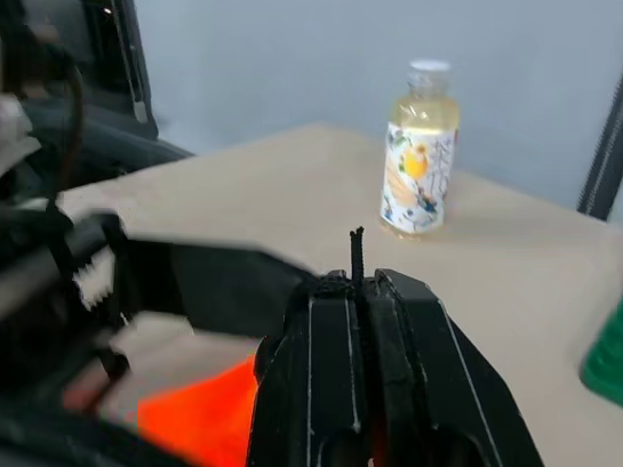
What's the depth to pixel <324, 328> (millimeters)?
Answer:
About 69 mm.
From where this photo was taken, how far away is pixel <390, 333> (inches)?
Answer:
Roughly 2.8 in from the viewpoint.
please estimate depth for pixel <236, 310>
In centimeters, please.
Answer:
Maybe 13.7 cm.
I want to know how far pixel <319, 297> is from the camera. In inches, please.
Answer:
It's roughly 3.0 in from the lens.
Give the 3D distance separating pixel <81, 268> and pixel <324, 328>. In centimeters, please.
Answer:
Approximately 9.3 cm.
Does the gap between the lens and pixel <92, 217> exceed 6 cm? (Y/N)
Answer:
Y
